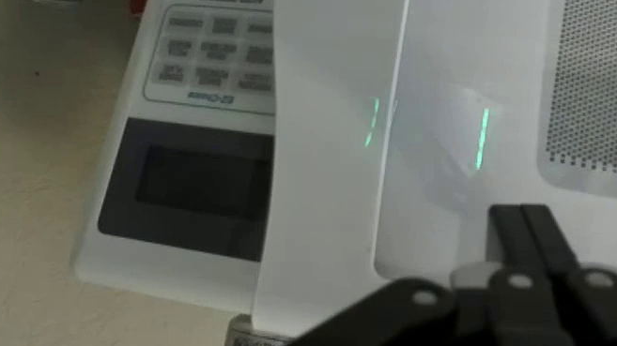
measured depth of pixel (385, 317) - 10.7 cm.
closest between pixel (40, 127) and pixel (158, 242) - Pixel (158, 242).
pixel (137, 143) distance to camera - 26.9 cm.
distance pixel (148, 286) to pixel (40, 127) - 35.0 cm.
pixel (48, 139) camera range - 56.9 cm.
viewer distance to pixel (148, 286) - 26.1 cm.
